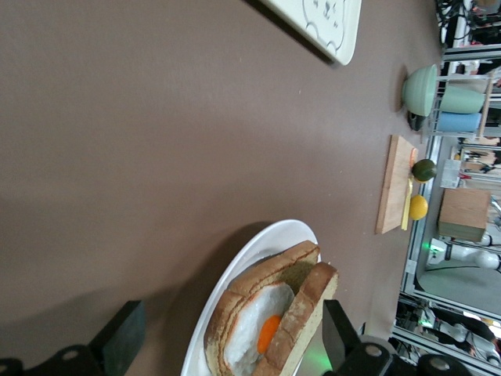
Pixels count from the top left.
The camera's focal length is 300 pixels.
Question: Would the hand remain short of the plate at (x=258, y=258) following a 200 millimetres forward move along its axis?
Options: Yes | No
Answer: No

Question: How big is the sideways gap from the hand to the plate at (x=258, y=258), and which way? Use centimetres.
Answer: Right: 1.5 centimetres.

